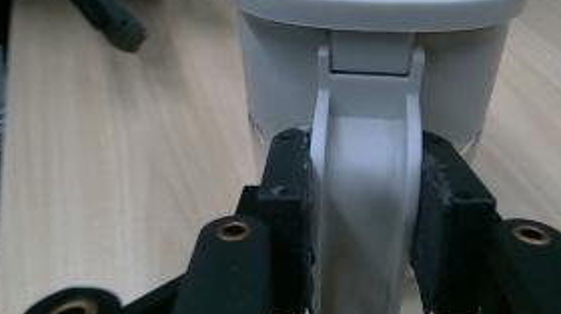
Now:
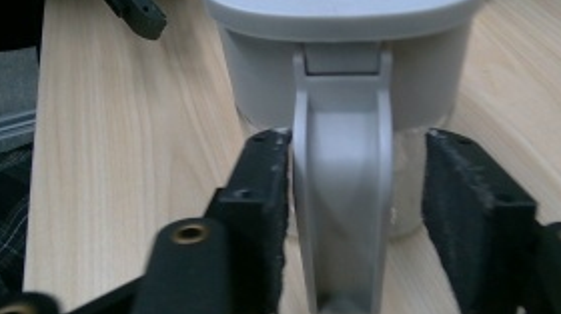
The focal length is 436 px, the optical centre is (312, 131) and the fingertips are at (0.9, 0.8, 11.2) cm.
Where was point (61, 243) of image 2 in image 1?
[32, 268]
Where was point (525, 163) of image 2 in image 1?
[505, 179]
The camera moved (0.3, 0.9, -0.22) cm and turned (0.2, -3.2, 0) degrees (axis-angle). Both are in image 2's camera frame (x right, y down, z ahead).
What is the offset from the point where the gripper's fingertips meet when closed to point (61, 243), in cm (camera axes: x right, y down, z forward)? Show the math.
Same point in image 1: (32, 268)
Lens distortion: small
Without the rotation = (32, 268) rotated by (-0.2, 3.2, 0) degrees = (65, 265)
Parallax in y = 265 − 243 = 22 px
Pixels from centre = 265 − 131 = 134 px
Depth = (focal length × move down − pixels from centre × move ahead) / parallax = (436 × 0.9 − 134 × (-0.22)) / 22 = (392.4 − (-29.48)) / 22 = 421.88 / 22 = 19.2 cm
Right of the camera ≈ -11.2 cm
Down from the camera ≈ 5.0 cm
From the fingertips = (right, down, depth) − fingertips = (-11.2, 5.0, 19.2) − (0.9, 0.8, 11.2) = (-12.1, 4.2, 8.0) cm
Would the fingertips close on that exact spot? no
